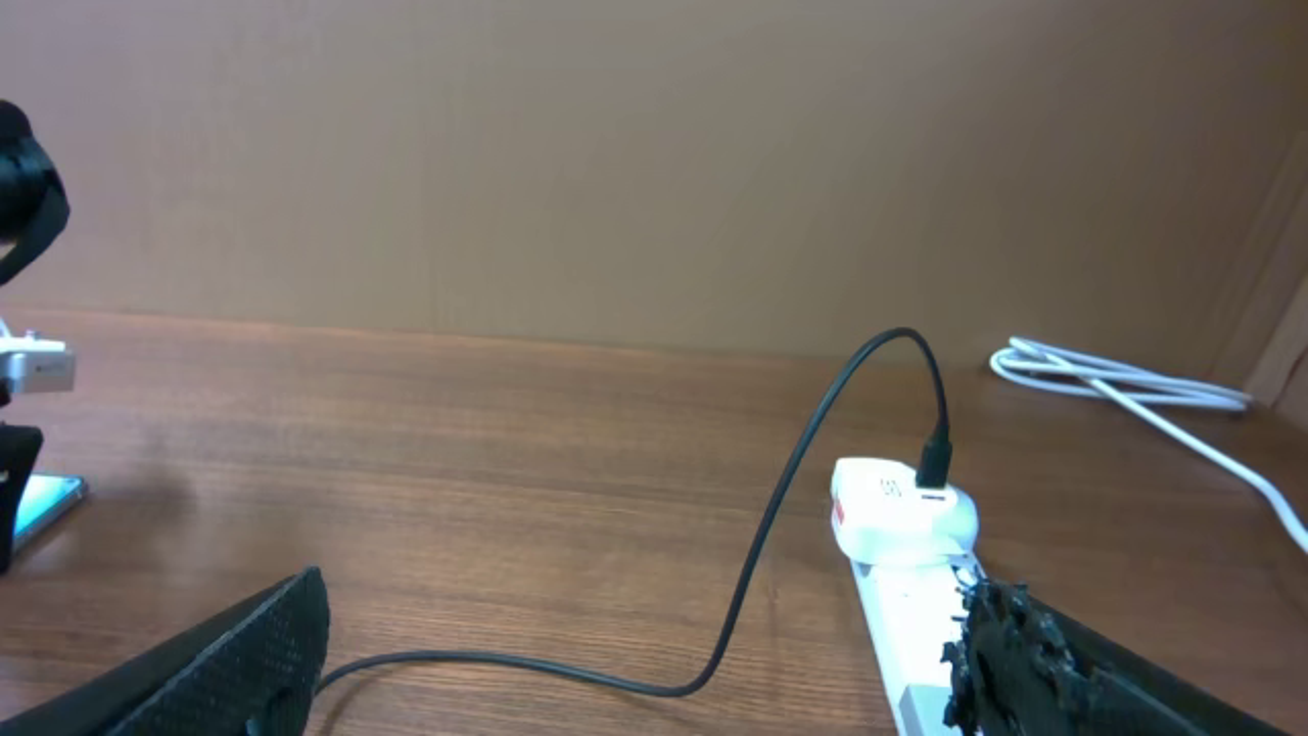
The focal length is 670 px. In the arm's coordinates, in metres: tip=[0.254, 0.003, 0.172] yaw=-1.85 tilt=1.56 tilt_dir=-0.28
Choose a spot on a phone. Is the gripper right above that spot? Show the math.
Phone: pixel (52, 491)
Spot straight below the gripper: below the picture
Error right in the picture ≈ -0.334 m
Error up in the picture ≈ 0.237 m
Picture right, in the arm's axes = (cos(yaw), sin(yaw)) = (cos(-1.85), sin(-1.85)) = (-0.276, -0.961)
Picture up, in the arm's axes = (-sin(yaw), cos(yaw)) = (0.961, -0.276)
Move = error right * picture right + error up * picture up = -0.334 * (-0.276, -0.961) + 0.237 * (0.961, -0.276) = (0.320, 0.256) m
Goal = tip + move = (0.254, 0.003) + (0.320, 0.256) = (0.574, 0.259) m
Distance to move = sqrt(0.320^2 + 0.256^2) = 0.410 m
Lined up (within 0.02 m)? 0.410 >= 0.02, so no
